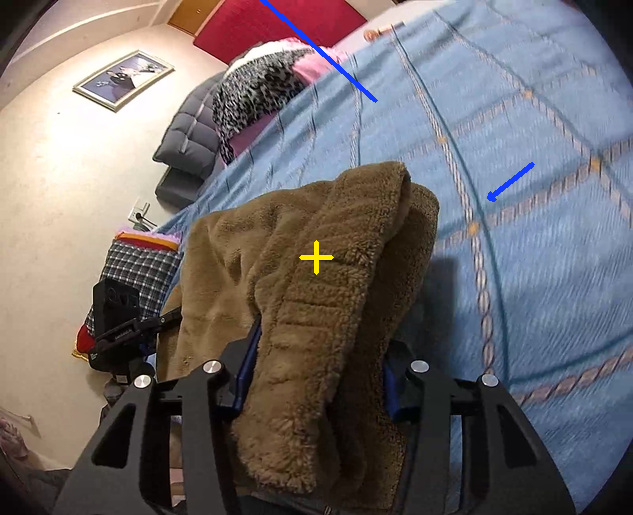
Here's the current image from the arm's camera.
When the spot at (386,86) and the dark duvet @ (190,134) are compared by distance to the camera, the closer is the spot at (386,86).
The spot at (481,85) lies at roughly 19.0 cm from the camera.
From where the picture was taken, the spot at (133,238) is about 90.9 cm away.
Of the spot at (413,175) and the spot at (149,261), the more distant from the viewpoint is the spot at (149,261).
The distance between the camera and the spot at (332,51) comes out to 143.4 cm.
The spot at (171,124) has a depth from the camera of 130.0 cm.
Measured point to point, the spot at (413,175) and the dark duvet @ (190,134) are 165.3 cm apart.
